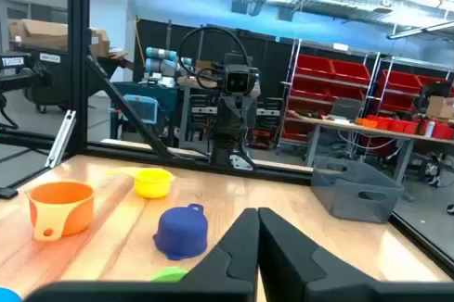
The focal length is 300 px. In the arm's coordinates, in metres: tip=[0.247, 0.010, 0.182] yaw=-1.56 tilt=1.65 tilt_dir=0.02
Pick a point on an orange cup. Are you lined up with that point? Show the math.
Orange cup: at (54, 217)
Going straight down, the gripper lands: below the picture
Gap right in the picture ≈ -0.204 m
Gap up in the picture ≈ 0.240 m
Picture right, in the arm's axes = (cos(yaw), sin(yaw)) = (cos(-1.56), sin(-1.56)) = (0.011, -1.000)
Picture up, in the arm's axes = (-sin(yaw), cos(yaw)) = (1.000, 0.011)
Move = gap right · picture right + gap up · picture up = -0.204 · (0.011, -1.000) + 0.240 · (1.000, 0.011) = (0.238, 0.207) m
Goal = tip + move = (0.247, 0.010) + (0.238, 0.207) = (0.485, 0.217) m
Length of the move = √(0.238² + 0.207²) = 0.315 m
Lined up (within 0.02 m)? 0.315 ≥ 0.02, so no
